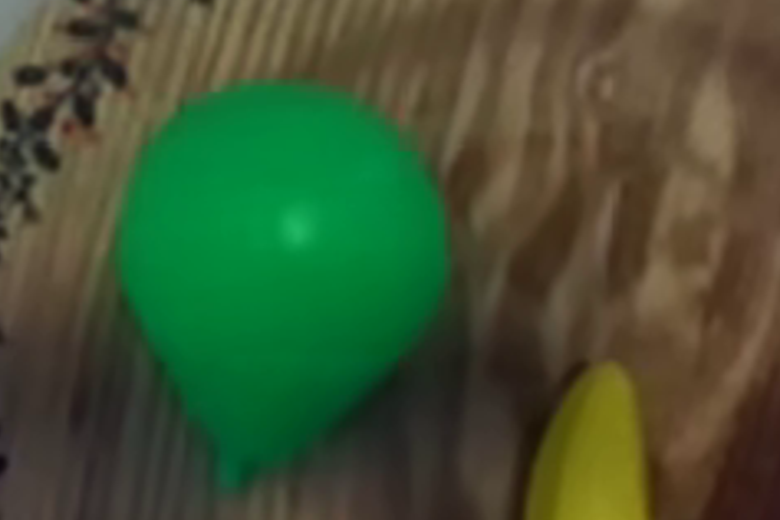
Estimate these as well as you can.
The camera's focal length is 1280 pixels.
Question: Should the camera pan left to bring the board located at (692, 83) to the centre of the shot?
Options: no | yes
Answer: no

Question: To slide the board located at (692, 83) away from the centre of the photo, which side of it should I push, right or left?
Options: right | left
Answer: left

